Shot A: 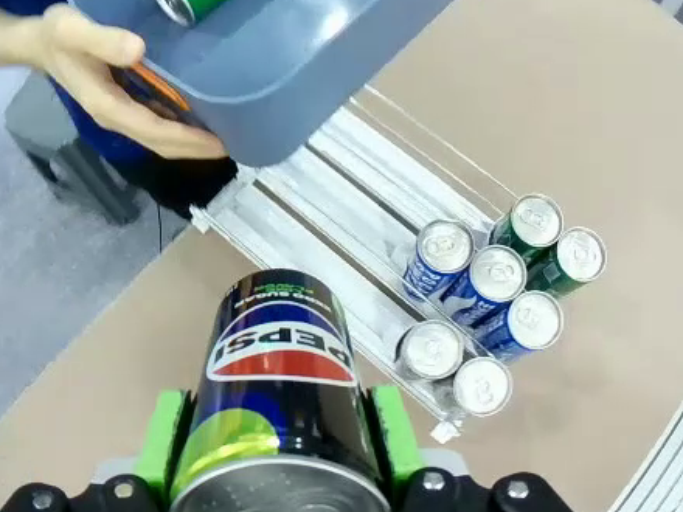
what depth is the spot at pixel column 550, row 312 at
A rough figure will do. 0.48 m
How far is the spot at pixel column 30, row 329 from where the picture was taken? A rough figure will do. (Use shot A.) 1.47 m
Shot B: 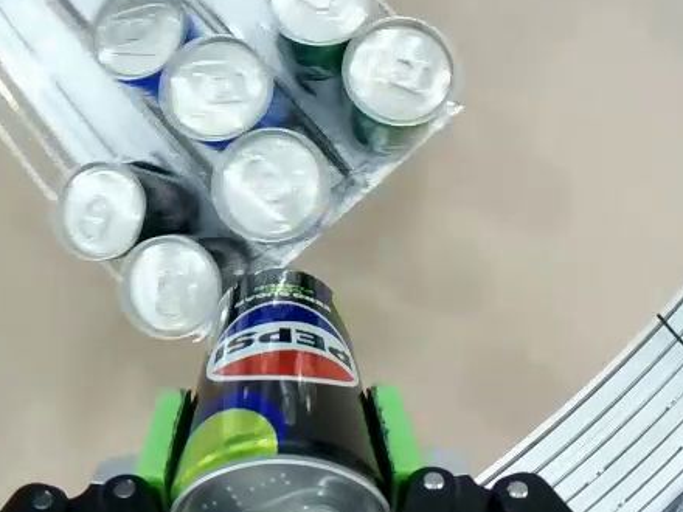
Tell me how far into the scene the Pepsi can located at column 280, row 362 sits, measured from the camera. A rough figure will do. 0.13 m
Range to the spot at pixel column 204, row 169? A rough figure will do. 0.39 m
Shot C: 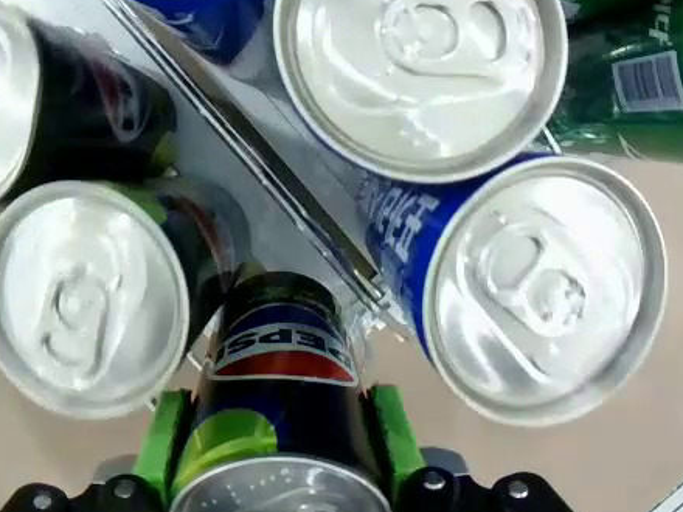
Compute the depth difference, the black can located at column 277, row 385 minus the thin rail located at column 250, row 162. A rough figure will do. -0.10 m
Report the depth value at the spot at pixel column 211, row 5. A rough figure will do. 0.10 m
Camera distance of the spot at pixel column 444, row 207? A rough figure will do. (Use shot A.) 0.65 m
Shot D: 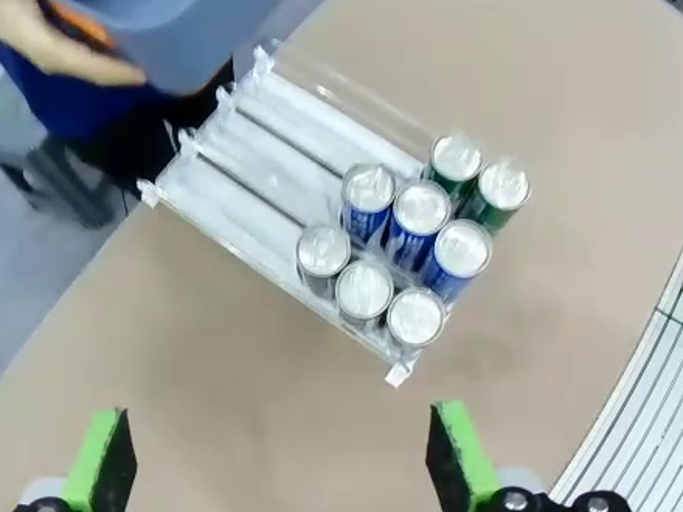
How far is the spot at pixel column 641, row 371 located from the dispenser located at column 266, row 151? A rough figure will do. 0.62 m
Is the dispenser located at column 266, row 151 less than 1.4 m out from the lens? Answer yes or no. yes
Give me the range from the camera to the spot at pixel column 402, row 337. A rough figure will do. 0.50 m
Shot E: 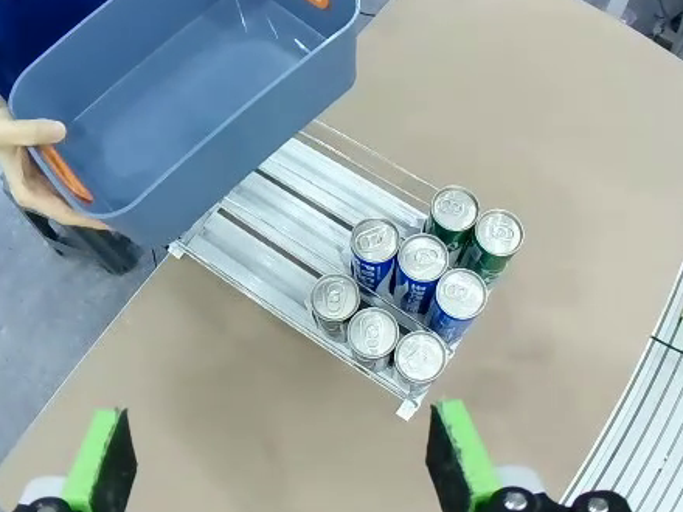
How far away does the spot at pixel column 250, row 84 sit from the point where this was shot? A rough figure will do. 0.53 m
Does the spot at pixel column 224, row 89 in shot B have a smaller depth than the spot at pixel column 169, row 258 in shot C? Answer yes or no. no
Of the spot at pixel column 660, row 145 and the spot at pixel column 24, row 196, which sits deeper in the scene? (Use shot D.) the spot at pixel column 24, row 196
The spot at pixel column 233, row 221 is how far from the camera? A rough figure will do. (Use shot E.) 0.74 m
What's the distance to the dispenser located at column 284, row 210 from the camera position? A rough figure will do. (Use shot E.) 0.74 m
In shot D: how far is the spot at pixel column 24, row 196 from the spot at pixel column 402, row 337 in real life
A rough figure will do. 1.51 m
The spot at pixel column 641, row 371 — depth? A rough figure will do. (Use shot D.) 0.74 m
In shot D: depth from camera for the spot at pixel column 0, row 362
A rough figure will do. 1.45 m
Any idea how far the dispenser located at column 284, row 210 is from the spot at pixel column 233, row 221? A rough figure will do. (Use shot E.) 0.07 m
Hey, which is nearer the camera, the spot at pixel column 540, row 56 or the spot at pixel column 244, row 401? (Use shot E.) the spot at pixel column 244, row 401
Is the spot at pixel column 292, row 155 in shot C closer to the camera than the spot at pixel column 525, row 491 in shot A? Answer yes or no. no
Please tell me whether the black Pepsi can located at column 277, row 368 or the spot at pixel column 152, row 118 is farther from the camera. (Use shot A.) the spot at pixel column 152, row 118
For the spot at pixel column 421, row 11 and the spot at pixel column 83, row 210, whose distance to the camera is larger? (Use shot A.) the spot at pixel column 83, row 210
